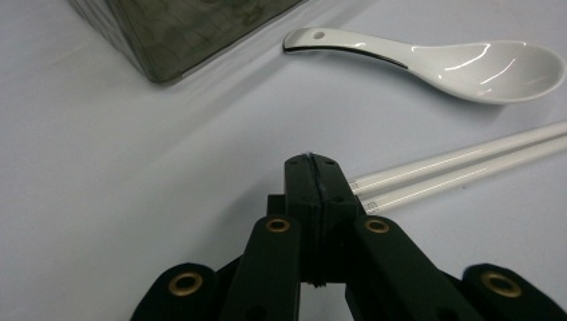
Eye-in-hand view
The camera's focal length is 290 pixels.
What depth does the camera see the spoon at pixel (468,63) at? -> 15.6 cm
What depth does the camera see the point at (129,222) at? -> 12.2 cm
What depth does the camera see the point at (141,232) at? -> 12.1 cm
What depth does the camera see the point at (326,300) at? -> 9.2 cm
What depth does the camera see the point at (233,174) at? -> 13.3 cm
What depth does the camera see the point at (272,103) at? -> 15.0 cm
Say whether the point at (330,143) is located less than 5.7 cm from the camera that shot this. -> No
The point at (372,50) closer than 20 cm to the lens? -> Yes
